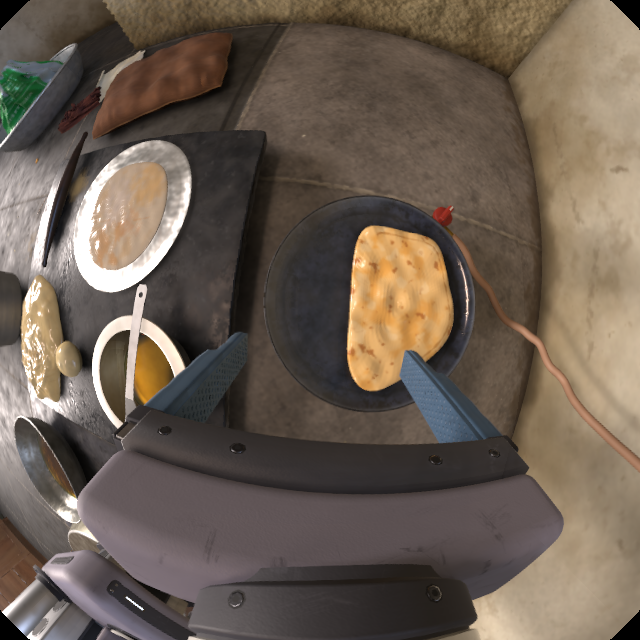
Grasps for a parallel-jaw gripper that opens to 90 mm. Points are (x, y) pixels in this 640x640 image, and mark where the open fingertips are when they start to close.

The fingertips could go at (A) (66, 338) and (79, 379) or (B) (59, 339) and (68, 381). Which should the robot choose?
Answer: A

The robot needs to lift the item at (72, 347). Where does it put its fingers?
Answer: [[69, 336], [77, 380]]

